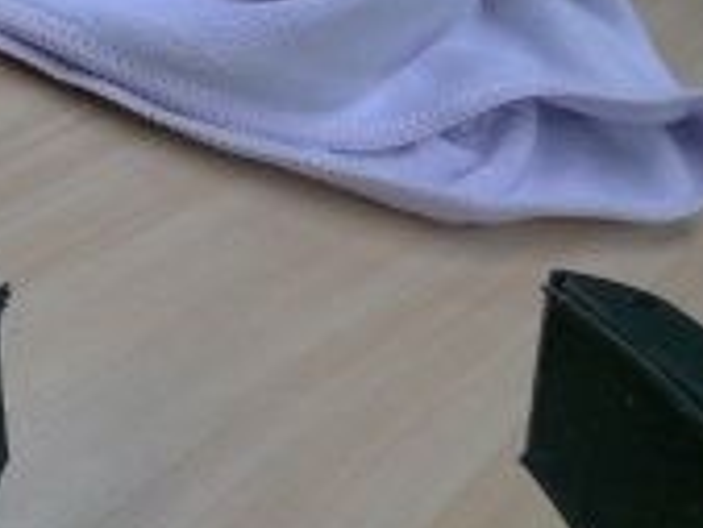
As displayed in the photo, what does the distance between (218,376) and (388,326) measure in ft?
0.156

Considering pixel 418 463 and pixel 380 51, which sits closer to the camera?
pixel 418 463

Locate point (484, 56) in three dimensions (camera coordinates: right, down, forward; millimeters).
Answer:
(34, -56, 256)

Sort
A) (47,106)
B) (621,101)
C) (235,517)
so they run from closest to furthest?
(235,517) < (47,106) < (621,101)

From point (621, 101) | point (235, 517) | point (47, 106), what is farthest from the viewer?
point (621, 101)

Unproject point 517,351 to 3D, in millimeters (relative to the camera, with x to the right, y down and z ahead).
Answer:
(39, 21, 229)

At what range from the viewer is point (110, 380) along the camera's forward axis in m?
0.172

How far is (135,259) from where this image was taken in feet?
0.633

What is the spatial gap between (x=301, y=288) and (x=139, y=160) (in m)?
0.049

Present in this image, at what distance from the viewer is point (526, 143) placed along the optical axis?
25.7cm

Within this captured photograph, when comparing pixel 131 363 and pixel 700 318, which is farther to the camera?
pixel 700 318

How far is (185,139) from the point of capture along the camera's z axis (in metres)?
0.223

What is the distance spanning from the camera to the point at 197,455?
0.171 m

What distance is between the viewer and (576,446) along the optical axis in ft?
0.318

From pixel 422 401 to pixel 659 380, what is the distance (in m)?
0.123

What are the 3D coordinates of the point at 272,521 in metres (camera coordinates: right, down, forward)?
(-0.015, 0.049, 0.170)

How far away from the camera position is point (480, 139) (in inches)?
10.10

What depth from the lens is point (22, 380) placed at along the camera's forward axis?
16.3 centimetres

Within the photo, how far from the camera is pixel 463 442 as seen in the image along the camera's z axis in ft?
0.668

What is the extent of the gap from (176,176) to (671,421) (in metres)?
0.152

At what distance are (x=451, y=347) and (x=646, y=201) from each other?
0.087 metres

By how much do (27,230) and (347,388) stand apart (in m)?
0.077
